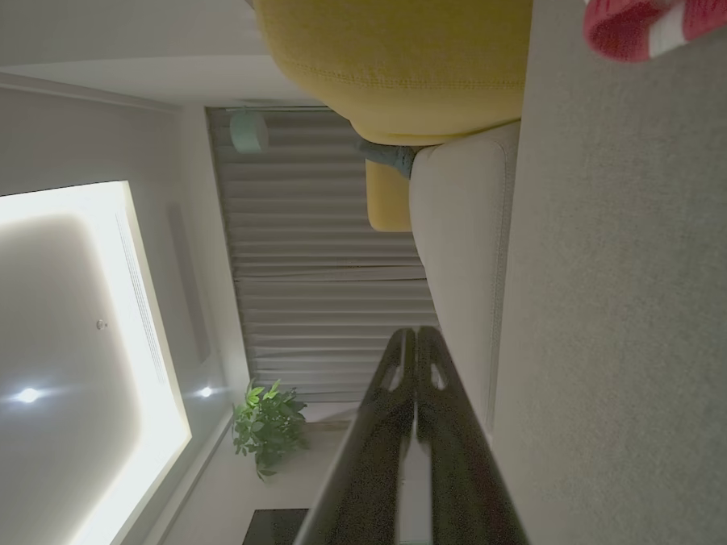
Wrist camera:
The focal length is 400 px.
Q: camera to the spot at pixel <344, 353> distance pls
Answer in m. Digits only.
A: 4.181
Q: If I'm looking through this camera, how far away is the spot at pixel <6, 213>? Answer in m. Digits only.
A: 2.041
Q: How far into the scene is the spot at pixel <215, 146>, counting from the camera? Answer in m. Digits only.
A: 3.783
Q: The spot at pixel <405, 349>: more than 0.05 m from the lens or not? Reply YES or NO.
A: YES.
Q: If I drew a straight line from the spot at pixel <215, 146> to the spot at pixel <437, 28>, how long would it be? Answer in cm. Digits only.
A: 368.5
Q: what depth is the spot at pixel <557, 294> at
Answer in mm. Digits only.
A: 254
